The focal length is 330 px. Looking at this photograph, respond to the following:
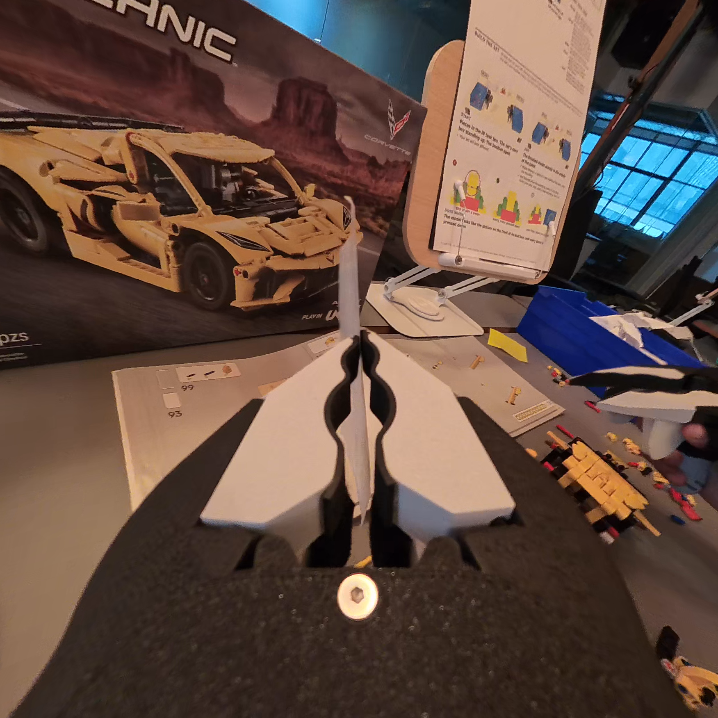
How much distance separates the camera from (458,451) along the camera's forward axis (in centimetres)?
7.8

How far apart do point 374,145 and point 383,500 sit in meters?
0.356

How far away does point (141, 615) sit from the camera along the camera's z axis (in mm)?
51

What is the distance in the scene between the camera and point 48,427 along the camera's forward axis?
0.227 meters

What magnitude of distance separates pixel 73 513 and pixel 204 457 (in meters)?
0.187

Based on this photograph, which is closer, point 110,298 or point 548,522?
point 548,522

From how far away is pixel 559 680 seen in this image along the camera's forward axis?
0.040m

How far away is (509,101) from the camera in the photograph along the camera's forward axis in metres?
0.421

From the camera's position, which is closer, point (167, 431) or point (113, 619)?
point (113, 619)

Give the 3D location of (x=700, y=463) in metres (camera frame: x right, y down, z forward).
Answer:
(0.320, 0.098, 0.300)

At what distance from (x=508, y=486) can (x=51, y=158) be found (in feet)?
0.955

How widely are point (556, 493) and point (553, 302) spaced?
0.663 m

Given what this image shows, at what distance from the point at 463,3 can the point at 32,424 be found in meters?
5.651

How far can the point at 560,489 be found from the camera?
0.225 ft

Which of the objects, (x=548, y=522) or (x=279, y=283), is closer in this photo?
(x=548, y=522)

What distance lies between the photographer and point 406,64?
13.702 ft

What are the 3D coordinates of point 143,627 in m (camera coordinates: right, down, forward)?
(-0.030, 0.038, 0.047)

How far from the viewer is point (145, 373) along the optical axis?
289 mm

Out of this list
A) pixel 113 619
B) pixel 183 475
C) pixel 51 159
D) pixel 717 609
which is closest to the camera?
pixel 113 619

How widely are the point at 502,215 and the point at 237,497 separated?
1.705 feet

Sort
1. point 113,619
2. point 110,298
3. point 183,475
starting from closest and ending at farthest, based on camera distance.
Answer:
point 113,619
point 183,475
point 110,298

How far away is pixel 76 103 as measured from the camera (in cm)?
19.7

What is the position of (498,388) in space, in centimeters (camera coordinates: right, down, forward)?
(20.5, 4.3, 47.7)
